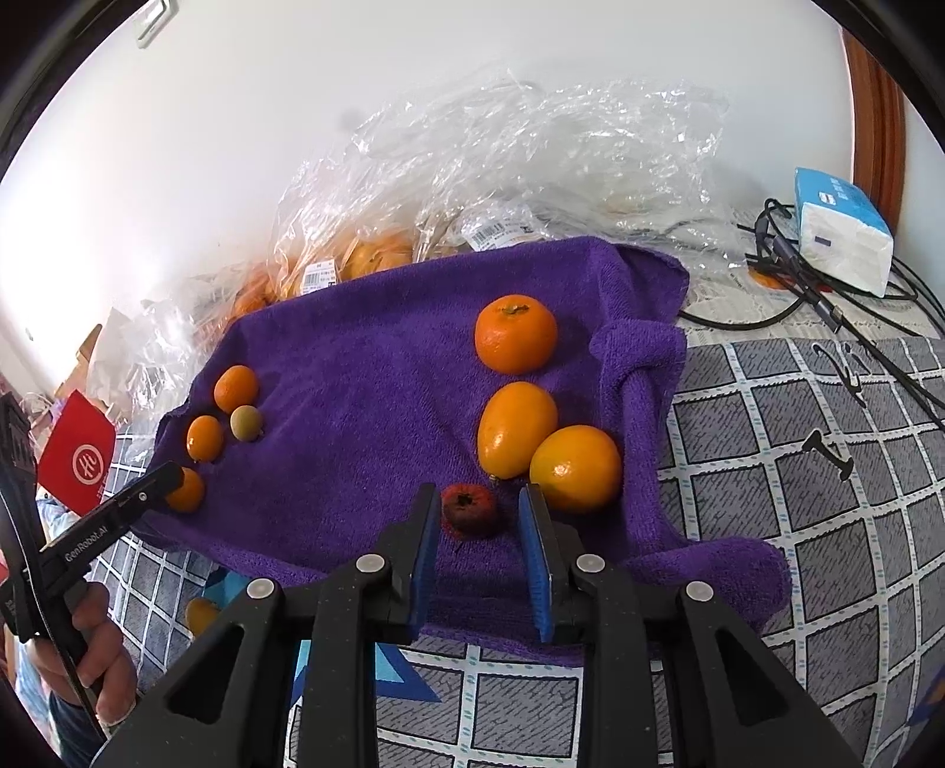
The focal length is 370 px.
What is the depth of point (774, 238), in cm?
21.0
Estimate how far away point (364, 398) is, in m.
0.214
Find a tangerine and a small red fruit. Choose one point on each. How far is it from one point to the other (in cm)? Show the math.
Tangerine: pixel (515, 334), depth ≈ 16.9 cm
Small red fruit: pixel (469, 511), depth ≈ 13.1 cm
Offset in the image plane ≈ 7.5 cm
Depth offset = 16.9 - 13.1 = 3.8 cm
Total distance = √(offset in the image plane² + depth offset²) = √(7.5² + 3.8²) = 8.4 cm
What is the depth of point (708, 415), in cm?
14.7
